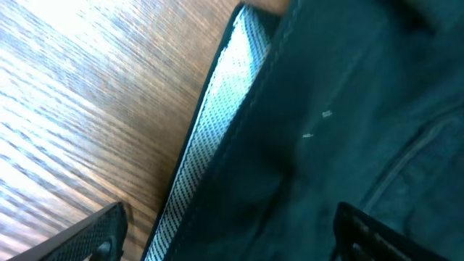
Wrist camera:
1. Can you tell me the distance from the gripper's fingers to the dark cloth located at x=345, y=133?
1. 71 mm 2. 144 mm 3. 293 mm 4. 35 mm
1
